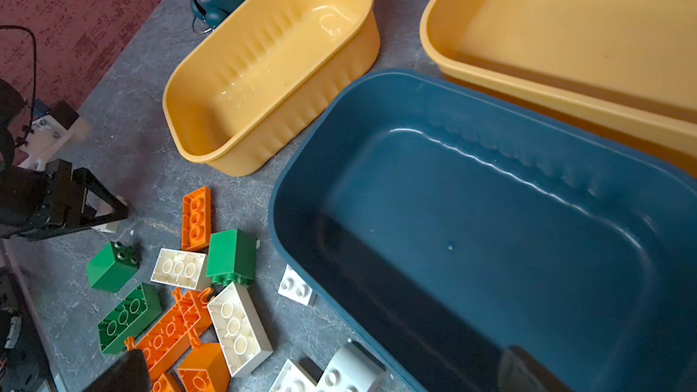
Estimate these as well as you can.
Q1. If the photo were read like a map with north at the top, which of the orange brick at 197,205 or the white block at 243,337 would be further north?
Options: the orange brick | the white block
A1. the orange brick

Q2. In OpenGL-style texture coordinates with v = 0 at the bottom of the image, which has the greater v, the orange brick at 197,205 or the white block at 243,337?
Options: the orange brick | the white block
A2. the orange brick

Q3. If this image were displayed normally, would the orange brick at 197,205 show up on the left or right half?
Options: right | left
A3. left

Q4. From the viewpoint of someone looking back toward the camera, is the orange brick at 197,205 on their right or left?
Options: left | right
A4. right

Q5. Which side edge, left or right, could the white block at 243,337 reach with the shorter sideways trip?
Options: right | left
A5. left

